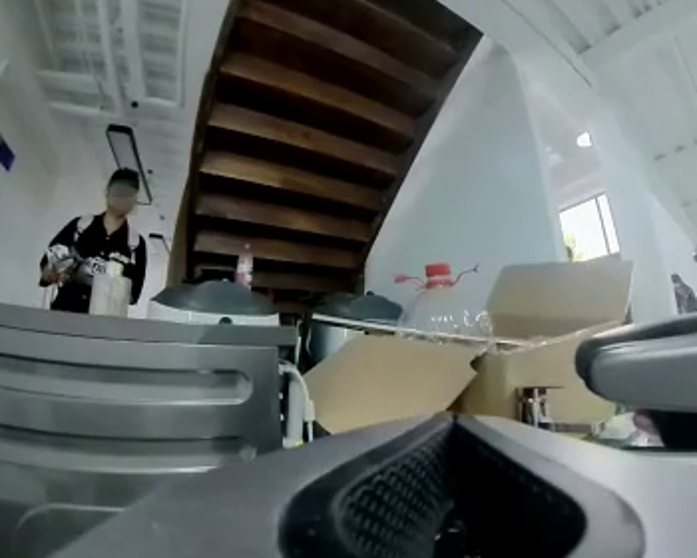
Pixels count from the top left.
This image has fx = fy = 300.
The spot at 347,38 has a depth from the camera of 139 centimetres.
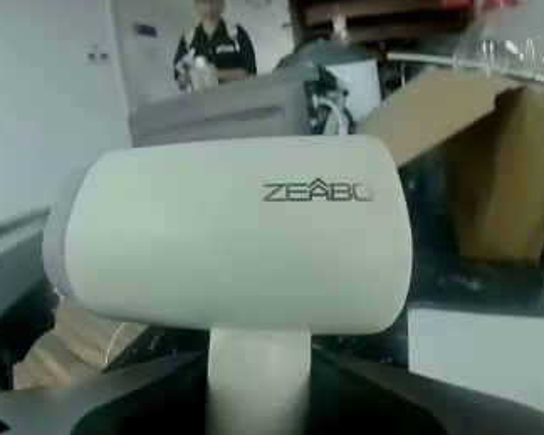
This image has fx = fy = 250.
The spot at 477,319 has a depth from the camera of 23 centimetres.
